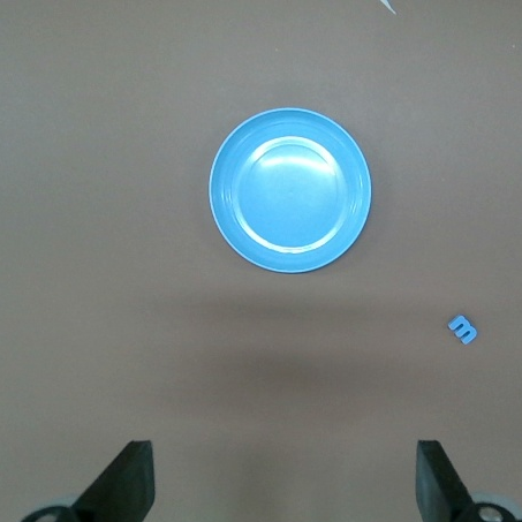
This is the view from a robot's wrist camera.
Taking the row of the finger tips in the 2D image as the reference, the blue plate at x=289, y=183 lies above it.
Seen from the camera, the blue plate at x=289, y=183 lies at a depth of 55.8 cm.
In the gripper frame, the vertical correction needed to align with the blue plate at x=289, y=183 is 14.9 cm up.
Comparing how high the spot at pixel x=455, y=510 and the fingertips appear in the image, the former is lower.
